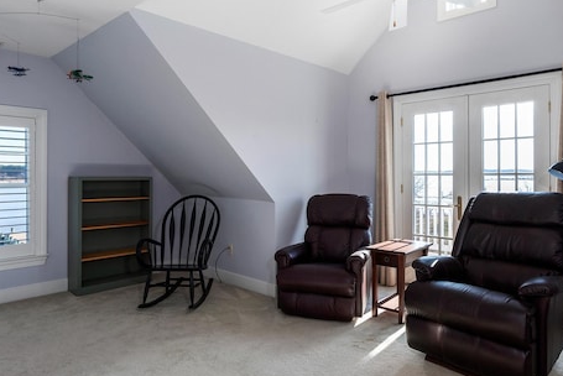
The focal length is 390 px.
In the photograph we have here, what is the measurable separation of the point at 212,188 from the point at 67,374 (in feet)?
8.10

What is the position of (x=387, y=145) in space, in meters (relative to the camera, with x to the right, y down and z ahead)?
(1.24, -0.49, 4.40)

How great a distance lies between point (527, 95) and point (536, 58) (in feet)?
1.11

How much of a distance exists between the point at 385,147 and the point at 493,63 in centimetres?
141

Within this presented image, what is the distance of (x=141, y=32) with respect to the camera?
3.24 m

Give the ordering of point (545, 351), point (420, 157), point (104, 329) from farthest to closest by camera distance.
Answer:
point (420, 157), point (104, 329), point (545, 351)

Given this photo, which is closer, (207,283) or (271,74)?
(271,74)

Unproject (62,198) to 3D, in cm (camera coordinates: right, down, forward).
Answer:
(-241, 11, 469)

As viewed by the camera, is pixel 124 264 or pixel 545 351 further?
pixel 124 264

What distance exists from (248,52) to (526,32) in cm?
264

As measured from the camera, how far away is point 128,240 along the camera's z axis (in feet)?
17.0

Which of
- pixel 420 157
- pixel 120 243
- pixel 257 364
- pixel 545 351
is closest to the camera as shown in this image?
pixel 545 351

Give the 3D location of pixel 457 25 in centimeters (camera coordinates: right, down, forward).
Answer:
(183, -169, 383)

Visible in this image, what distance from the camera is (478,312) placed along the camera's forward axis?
7.45 feet

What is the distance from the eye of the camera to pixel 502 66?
3.54 meters

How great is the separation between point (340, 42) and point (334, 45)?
8cm

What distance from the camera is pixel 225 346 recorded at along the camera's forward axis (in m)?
3.08

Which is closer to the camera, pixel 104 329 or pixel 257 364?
pixel 257 364

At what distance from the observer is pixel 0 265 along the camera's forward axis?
4.32 metres

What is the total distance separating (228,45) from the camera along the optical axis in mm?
3655

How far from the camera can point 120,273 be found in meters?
5.03

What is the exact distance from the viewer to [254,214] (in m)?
4.50

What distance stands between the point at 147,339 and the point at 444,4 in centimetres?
422
